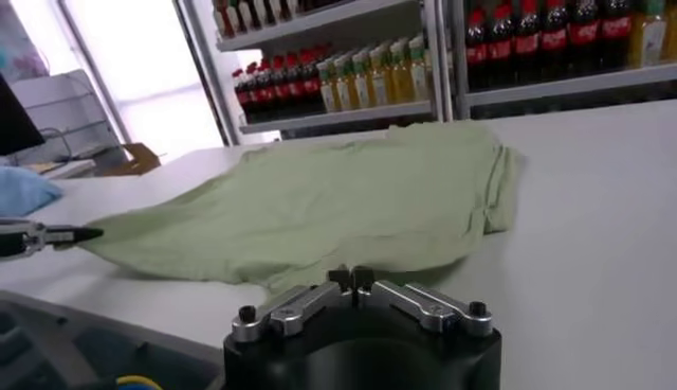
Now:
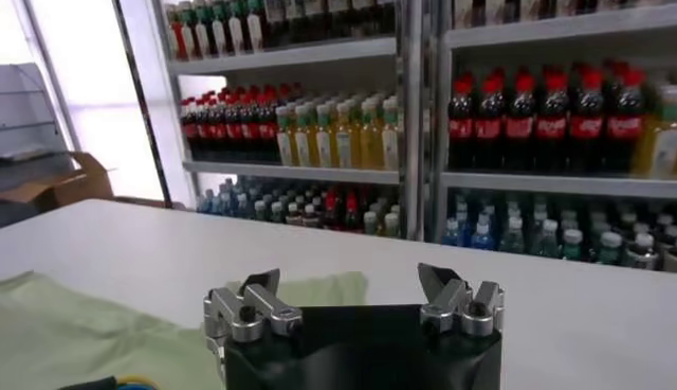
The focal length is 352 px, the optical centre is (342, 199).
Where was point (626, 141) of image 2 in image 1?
[619, 39]
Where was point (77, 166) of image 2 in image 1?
[130, 157]
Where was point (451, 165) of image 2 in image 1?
[471, 88]
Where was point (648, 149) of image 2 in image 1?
[638, 43]
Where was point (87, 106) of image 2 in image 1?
[133, 101]
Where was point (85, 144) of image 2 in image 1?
[135, 136]
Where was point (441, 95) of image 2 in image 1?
[457, 29]
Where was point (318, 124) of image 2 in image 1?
[355, 72]
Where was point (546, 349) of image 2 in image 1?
[545, 145]
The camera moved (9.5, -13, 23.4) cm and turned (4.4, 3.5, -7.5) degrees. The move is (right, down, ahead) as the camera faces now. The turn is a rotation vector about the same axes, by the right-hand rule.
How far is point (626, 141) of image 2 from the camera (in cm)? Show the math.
Same point in image 1: (619, 39)
Lens distortion: small
With the camera's turn undone = (619, 39) rotated by (-4.4, -3.5, 7.5) degrees = (594, 110)
Shift in x = 594 - 626 = -32 px
Pixels from centre = 594 - 342 = 252 px
Depth = (focal length * move right - pixels from centre * move ahead) / shift = (352 * 9.5 - 252 * 23.4) / (-32) = (3344 - 5896.8) / (-32) = -2552.8 / (-32) = 79.8 cm
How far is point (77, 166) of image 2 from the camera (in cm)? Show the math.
Same point in image 1: (130, 157)
Lens distortion: small
With the camera's turn undone = (130, 157) rotated by (-4.4, -3.5, 7.5) degrees = (108, 154)
Shift in x = 108 - 77 = 31 px
Pixels from centre = 108 - 342 = -234 px
Depth = (focal length * move right - pixels from centre * move ahead) / shift = (352 * 9.5 - (-234) * 23.4) / 31 = (3344 - (-5475.6)) / 31 = 8819.6 / 31 = 284.5 cm
